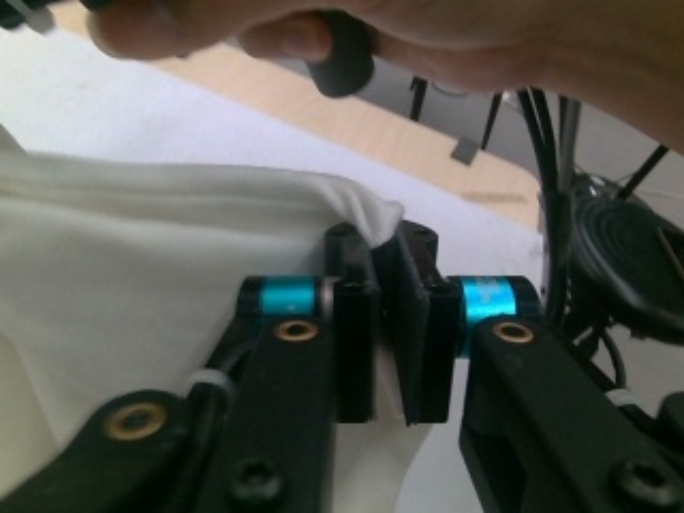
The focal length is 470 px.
The surface at (x=251, y=71) has a depth from the camera of 43.5 centimeters.
The depth of the surface at (x=366, y=125) is 42.1 centimeters.
The depth offset of the surface at (x=334, y=144) relative to the surface at (x=413, y=379) is 28.3 centimeters.
A string stretched from the surface at (x=452, y=430) to the surface at (x=321, y=161) would measure 21.4 centimeters.
The distance from the camera to the surface at (x=321, y=161) is 35.5 centimeters.
Of the surface at (x=63, y=65) and the surface at (x=452, y=430), the one in front from the camera's view is the surface at (x=452, y=430).
The distance separating the surface at (x=366, y=125) and the surface at (x=334, y=144) is roughly 6.2 centimeters.
